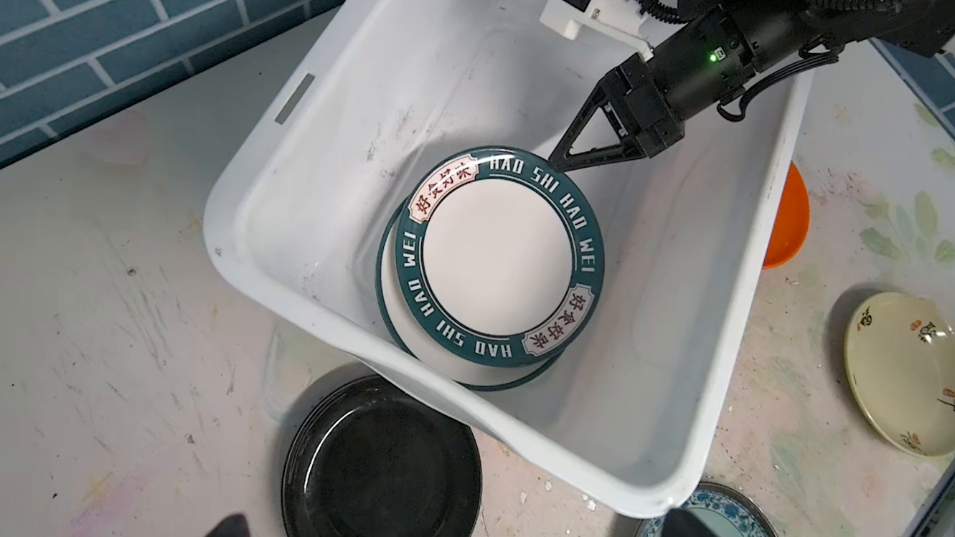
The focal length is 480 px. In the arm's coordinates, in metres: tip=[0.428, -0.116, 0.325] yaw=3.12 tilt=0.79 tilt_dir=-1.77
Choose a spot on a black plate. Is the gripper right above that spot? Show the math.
Black plate: pixel (383, 461)
Spot straight below the gripper: (380, 449)
Error right in the picture ≈ 0.002 m
Error up in the picture ≈ -0.008 m
Picture right, in the arm's axes = (cos(yaw), sin(yaw)) = (cos(3.12), sin(3.12)) = (-1.000, 0.022)
Picture up, in the arm's axes = (-sin(yaw), cos(yaw)) = (-0.022, -1.000)
Move = error right · picture right + error up · picture up = 0.002 · (-1.000, 0.022) + (-0.008) · (-0.022, -1.000) = (-0.002, 0.008) m
Goal = tip + move = (0.428, -0.116) + (-0.002, 0.008) = (0.426, -0.108) m
Length of the move = √((-0.002)² + 0.008²) = 0.008 m
Lined up (within 0.02 m)? 0.008 < 0.02, so yes
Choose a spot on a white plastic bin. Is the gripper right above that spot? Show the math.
White plastic bin: pixel (436, 69)
Spot straight below the gripper: (380, 449)
Error right in the picture ≈ 0.039 m
Error up in the picture ≈ 0.322 m
Picture right, in the arm's axes = (cos(yaw), sin(yaw)) = (cos(3.12), sin(3.12)) = (-1.000, 0.022)
Picture up, in the arm's axes = (-sin(yaw), cos(yaw)) = (-0.022, -1.000)
Move = error right · picture right + error up · picture up = 0.039 · (-1.000, 0.022) + 0.322 · (-0.022, -1.000) = (-0.046, -0.321) m
Goal = tip + move = (0.428, -0.116) + (-0.046, -0.321) = (0.382, -0.437) m
Length of the move = √((-0.046)² + (-0.321)²) = 0.324 m
Lined up (within 0.02 m)? 0.324 ≥ 0.02, so no
